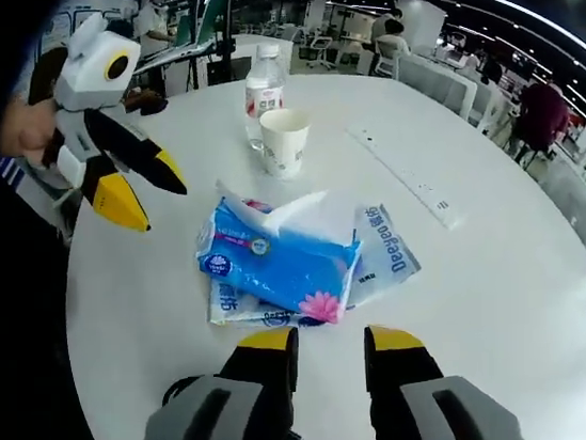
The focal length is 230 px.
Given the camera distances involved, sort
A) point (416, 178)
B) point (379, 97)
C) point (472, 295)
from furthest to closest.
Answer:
point (379, 97), point (416, 178), point (472, 295)

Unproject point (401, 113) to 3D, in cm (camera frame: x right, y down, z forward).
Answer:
(31.8, -32.8, 57.4)

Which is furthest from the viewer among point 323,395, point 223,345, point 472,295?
point 472,295

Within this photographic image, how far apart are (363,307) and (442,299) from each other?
0.346 feet

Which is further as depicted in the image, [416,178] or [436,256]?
[416,178]

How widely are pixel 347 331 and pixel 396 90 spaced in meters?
0.94

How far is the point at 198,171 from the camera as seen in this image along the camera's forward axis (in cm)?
35.4

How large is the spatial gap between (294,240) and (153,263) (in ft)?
0.63

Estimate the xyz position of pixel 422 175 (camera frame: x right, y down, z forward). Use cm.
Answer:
(24.0, -8.6, 37.0)

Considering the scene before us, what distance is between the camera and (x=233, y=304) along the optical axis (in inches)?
7.66

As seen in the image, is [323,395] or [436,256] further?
[436,256]

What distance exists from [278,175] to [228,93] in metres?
0.46

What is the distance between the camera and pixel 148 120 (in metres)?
0.51

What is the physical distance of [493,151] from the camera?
52.3 cm

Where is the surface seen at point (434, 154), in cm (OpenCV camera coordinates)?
(32.1, -15.7, 43.3)

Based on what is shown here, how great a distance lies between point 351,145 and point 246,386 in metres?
0.43

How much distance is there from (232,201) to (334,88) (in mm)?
668

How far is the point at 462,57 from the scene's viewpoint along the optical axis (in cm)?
199.5

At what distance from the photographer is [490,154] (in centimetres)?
50.0

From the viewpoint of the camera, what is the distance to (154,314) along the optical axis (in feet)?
0.67

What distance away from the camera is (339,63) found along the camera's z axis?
3.62m

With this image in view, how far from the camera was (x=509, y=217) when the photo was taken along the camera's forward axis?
1.047ft

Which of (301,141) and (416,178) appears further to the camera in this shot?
(416,178)
